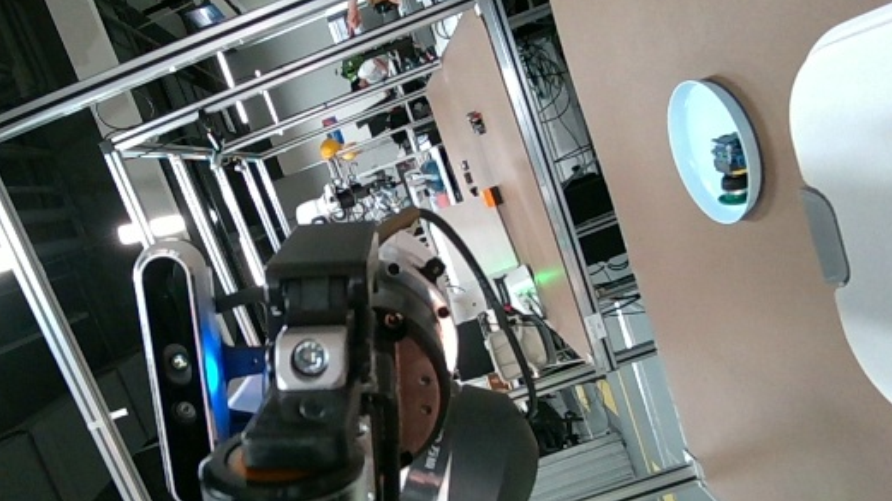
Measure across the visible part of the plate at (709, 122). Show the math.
Real span ~ 18.0 cm
Edges: (692, 80), (738, 220)
Span in the image = sqrt((738 - 692)**2 + (220 - 80)**2) = 147 px
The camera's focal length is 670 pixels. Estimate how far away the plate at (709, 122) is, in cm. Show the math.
Depth = focal length * real span / span in the image = 670 * 18.0 / 147 = 82.0 cm
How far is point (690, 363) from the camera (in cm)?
119.7
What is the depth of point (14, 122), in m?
1.344
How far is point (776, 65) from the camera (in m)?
0.654
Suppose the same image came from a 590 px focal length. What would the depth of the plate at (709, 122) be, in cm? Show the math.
Depth = focal length * real span / span in the image = 590 * 18.0 / 147 = 72.2 cm
